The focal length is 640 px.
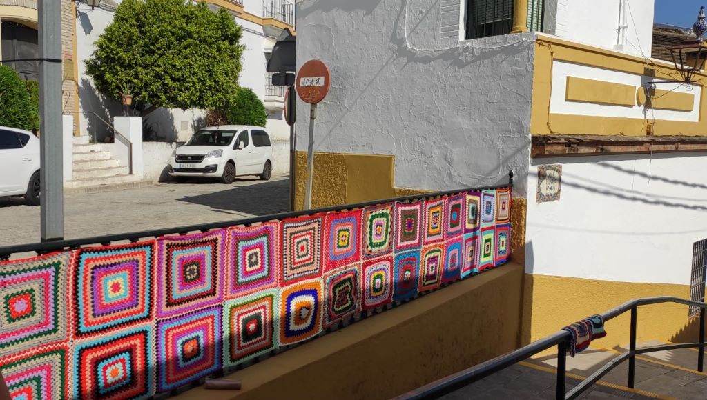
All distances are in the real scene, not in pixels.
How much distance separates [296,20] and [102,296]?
759 centimetres

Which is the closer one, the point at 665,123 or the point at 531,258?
the point at 531,258

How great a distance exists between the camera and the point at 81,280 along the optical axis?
3.22 metres

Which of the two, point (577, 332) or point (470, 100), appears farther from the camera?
point (470, 100)

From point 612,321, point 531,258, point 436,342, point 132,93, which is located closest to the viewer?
point 436,342

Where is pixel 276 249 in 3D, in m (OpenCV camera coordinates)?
(-0.54, 0.34, 4.46)

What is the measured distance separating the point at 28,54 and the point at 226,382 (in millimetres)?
17006

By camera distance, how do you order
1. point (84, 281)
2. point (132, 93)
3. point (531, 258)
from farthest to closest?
point (132, 93) > point (531, 258) > point (84, 281)

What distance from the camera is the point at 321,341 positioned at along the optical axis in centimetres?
484

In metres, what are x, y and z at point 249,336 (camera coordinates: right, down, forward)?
(-0.69, 0.90, 4.22)

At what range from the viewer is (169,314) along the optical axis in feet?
12.1

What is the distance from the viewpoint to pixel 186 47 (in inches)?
723

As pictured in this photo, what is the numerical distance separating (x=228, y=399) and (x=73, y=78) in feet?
53.2

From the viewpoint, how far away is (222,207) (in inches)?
487

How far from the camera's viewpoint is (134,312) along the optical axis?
11.5ft

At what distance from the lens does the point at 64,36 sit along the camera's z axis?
1711 centimetres

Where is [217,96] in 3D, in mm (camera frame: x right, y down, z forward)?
(-4110, -3111, 19281)

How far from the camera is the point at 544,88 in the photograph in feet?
25.4

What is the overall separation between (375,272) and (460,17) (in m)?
4.28

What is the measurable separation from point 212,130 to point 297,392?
1477cm

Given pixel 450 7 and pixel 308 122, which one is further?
pixel 308 122

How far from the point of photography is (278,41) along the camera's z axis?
432 inches

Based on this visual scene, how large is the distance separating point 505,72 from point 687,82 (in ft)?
13.6
